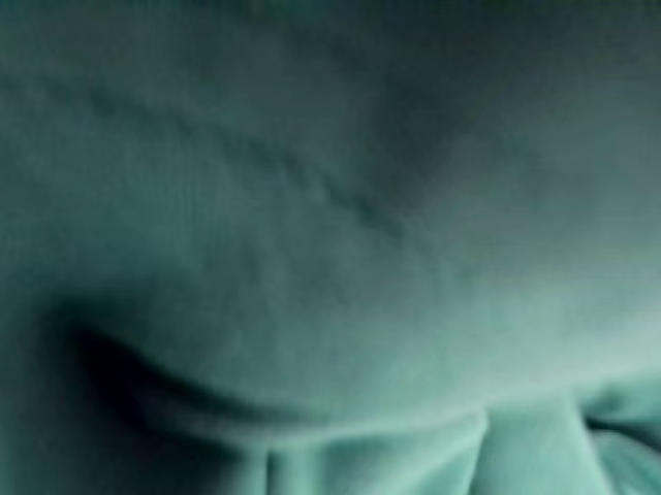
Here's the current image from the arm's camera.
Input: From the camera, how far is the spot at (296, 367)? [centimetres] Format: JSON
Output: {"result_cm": 7.3}
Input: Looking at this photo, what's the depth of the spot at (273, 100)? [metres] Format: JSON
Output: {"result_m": 0.066}
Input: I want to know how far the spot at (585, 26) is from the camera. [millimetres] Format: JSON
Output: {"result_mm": 64}
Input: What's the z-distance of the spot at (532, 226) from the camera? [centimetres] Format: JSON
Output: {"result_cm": 7.7}
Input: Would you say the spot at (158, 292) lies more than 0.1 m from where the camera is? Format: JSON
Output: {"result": false}
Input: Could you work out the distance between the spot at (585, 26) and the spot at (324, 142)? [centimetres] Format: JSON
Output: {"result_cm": 5.7}
